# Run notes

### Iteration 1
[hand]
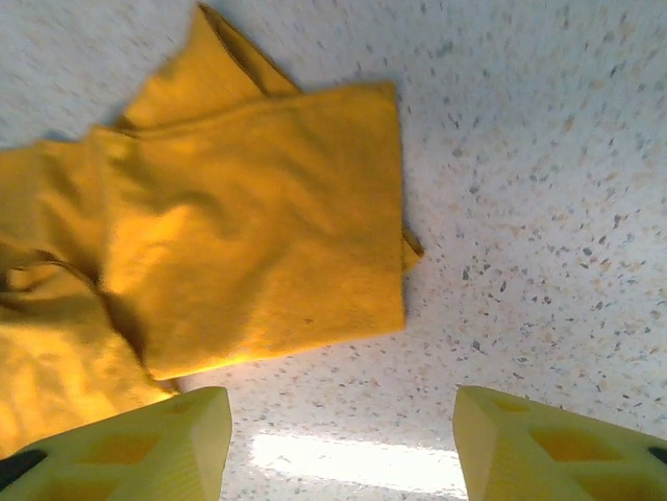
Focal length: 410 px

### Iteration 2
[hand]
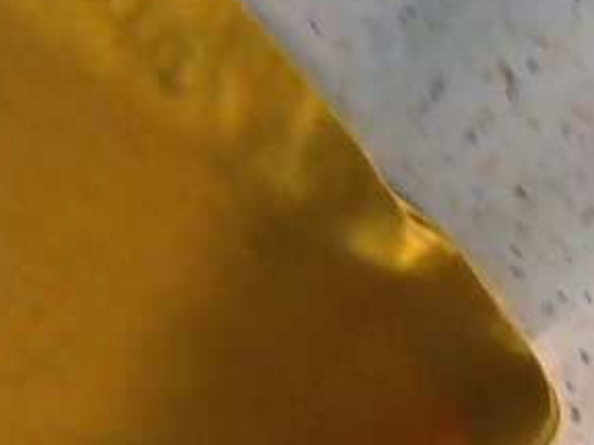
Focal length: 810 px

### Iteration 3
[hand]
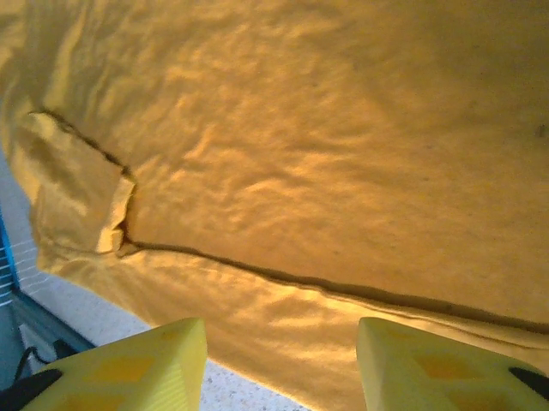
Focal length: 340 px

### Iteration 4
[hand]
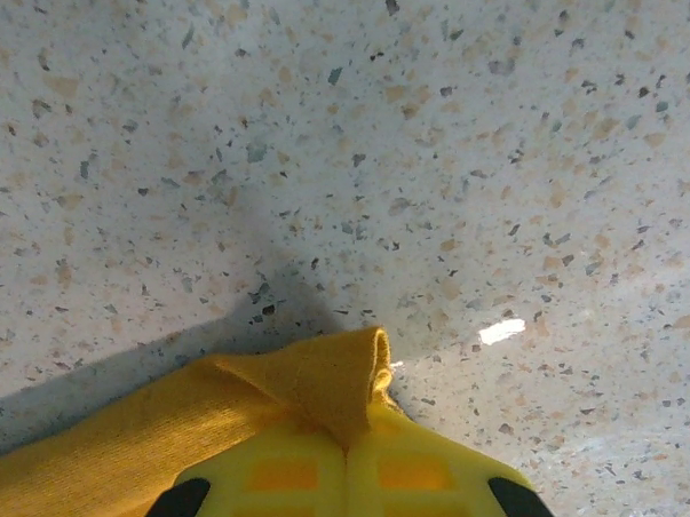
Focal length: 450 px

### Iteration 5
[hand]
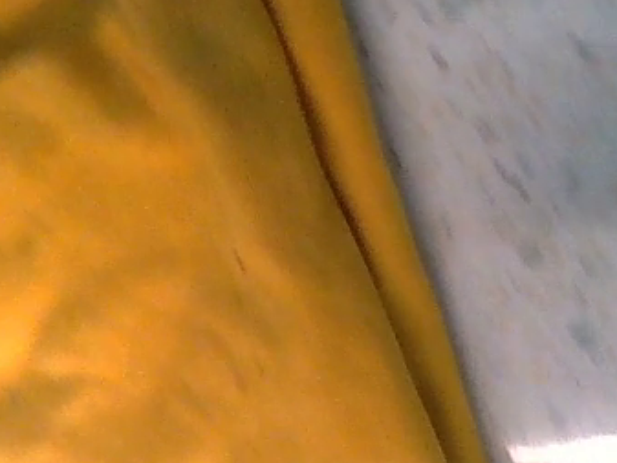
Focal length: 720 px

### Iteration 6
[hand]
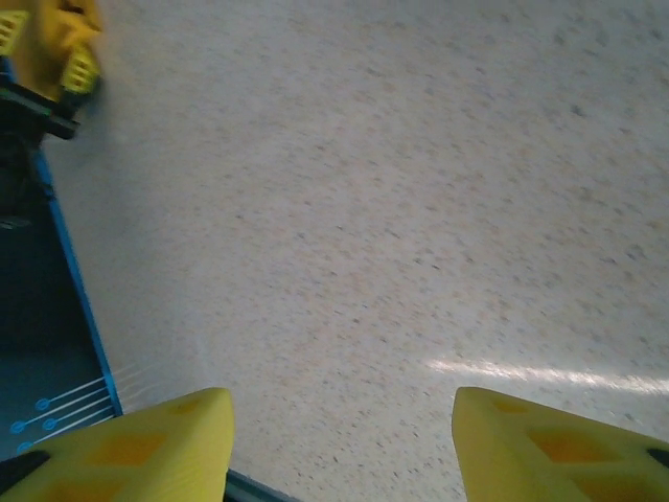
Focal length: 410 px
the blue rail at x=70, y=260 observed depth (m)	0.706
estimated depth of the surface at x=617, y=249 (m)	0.178
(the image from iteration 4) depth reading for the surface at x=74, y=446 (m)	0.102
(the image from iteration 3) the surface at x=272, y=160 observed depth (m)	0.197
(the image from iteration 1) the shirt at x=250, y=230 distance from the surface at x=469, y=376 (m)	0.122
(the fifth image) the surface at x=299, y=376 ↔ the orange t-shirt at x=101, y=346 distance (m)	0.048
